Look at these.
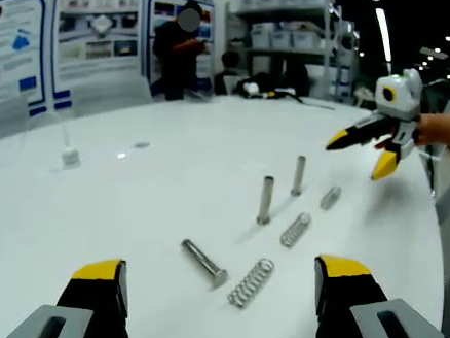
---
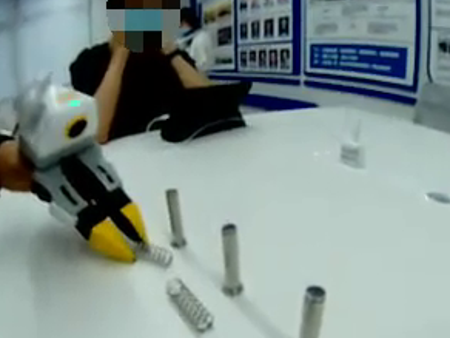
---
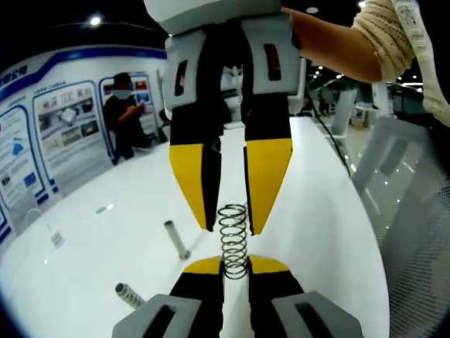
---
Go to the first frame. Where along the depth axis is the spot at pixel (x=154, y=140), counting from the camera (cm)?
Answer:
Maybe 50.8 cm.
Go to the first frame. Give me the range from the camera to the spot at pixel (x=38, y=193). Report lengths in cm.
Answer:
Roughly 25.9 cm from the viewpoint.
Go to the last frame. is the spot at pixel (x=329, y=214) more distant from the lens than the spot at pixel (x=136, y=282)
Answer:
Yes
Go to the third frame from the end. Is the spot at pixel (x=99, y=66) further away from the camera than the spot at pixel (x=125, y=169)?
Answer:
Yes
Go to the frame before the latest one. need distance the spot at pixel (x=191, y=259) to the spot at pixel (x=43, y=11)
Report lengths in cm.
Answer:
About 439.5 cm, straight-line.
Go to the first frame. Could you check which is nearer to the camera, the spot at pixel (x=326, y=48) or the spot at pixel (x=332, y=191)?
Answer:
That would be the spot at pixel (x=332, y=191).
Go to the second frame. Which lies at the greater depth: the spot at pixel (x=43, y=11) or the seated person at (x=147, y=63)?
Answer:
The spot at pixel (x=43, y=11) is more distant.
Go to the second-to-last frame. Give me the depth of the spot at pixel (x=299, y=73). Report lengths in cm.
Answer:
Its depth is about 299.7 cm.
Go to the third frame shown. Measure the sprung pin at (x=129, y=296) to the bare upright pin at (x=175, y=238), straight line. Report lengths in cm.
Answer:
Straight line: 9.0 cm.
